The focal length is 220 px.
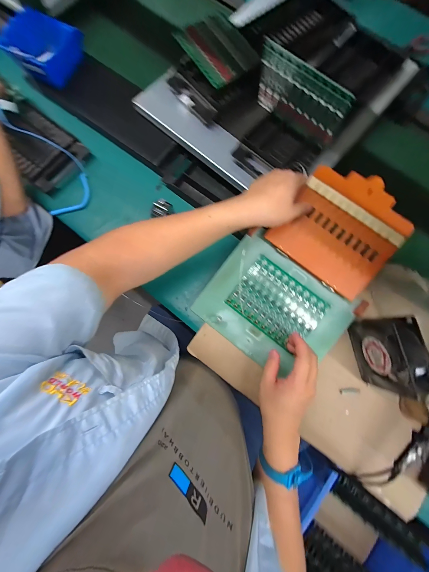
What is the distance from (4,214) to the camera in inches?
16.74

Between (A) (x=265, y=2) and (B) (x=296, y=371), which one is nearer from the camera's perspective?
(B) (x=296, y=371)

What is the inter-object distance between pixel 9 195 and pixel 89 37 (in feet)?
1.469

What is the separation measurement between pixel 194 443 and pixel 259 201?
34.6 cm

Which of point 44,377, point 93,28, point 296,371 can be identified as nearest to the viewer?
point 44,377

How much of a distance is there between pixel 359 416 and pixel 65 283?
535mm

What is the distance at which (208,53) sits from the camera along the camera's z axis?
0.471m

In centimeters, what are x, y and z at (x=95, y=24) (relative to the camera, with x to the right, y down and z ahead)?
(-29.0, -63.5, 53.6)

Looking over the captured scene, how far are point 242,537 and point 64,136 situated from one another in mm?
781

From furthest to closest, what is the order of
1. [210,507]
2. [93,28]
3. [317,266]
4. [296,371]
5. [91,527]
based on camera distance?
[93,28] > [317,266] > [296,371] > [210,507] > [91,527]

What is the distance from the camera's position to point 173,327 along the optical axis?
1.909 ft

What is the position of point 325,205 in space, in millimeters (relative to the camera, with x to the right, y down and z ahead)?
(201, -146, 401)

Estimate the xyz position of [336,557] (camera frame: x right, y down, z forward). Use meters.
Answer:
(0.402, 0.890, 0.725)

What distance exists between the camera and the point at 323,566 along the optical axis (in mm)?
706

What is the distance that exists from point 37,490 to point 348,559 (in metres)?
1.131

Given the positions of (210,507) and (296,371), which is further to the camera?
(296,371)

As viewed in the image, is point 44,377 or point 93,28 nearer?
point 44,377

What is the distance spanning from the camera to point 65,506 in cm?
14.3

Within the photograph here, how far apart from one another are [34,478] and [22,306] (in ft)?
0.483

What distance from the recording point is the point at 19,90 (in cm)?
50.4

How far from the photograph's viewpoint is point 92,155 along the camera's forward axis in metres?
0.511

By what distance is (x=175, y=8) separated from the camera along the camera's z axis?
0.599 metres

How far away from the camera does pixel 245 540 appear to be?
0.741 feet
